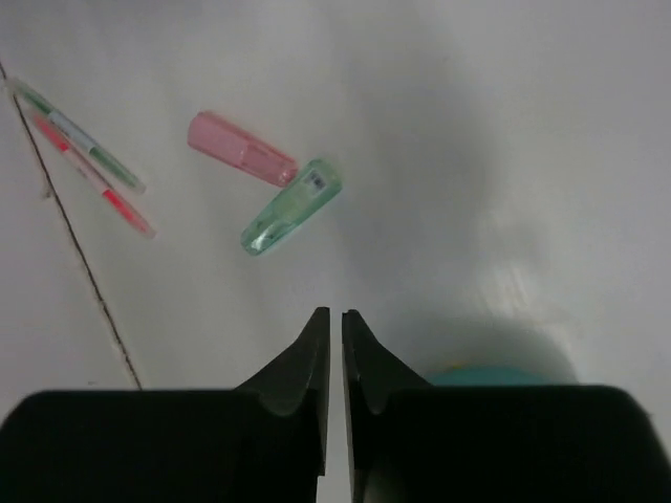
Q1. Compute the depth of point [182, 274] in camera coordinates. Roughly is fine.
A1. The distance from the camera to point [182, 274] comes out to 32 cm.

Q2. Looking at this photo, is point [114, 344] or point [540, 92] farther from where the picture was taken?
A2. Of point [114, 344] and point [540, 92], the one with the larger depth is point [114, 344].

Q3. Work out how far point [182, 274] is from point [220, 245]. Roughly is fine.
A3. Going straight from point [182, 274] to point [220, 245] covers 4 cm.

Q4. distance from camera to point [517, 90]? Roughly is fine.
A4. Relative to the camera, point [517, 90] sits at a depth of 25 cm.

Q5. Which is nearer to us in this shot, point [132, 168] or point [627, 223]?
A5. Of point [627, 223] and point [132, 168], the one nearer the lens is point [627, 223].

Q6. Check whether the distance from the camera to point [220, 245] is below 20 cm.
A6. No

Q7. how far is it point [627, 223] to point [517, 90]
Roughly is fine.
A7. The distance from point [627, 223] to point [517, 90] is 10 cm.

